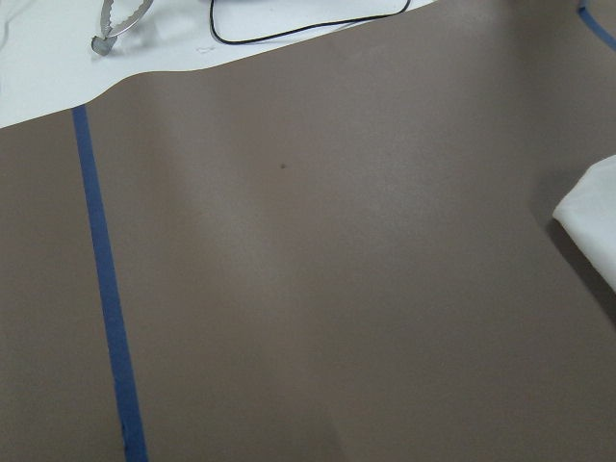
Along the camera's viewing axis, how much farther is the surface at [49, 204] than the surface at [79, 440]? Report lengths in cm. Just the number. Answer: 7.5
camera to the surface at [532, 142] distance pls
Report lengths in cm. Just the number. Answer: 29.7
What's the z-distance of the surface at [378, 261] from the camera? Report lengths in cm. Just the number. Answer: 25.6
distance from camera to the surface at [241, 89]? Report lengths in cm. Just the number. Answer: 33.7
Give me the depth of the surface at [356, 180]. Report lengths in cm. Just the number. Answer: 28.7
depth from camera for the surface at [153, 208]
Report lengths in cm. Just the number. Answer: 28.3
